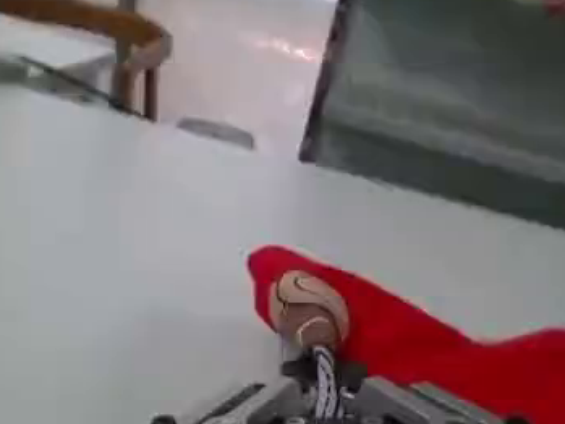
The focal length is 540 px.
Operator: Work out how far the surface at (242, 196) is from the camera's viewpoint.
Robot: 47.4 centimeters.
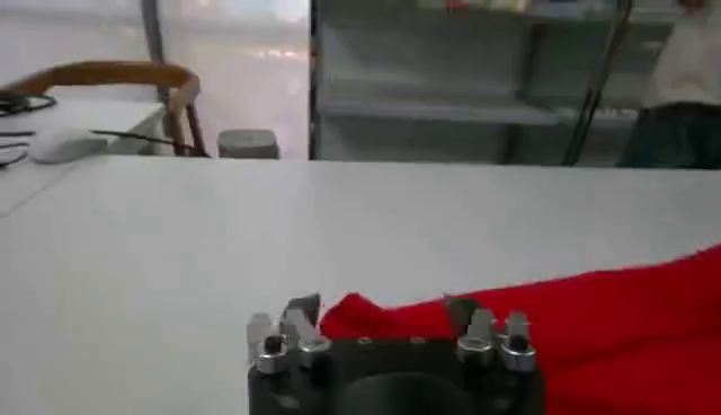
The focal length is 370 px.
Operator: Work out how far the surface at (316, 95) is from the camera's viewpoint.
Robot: 116.1 centimeters.
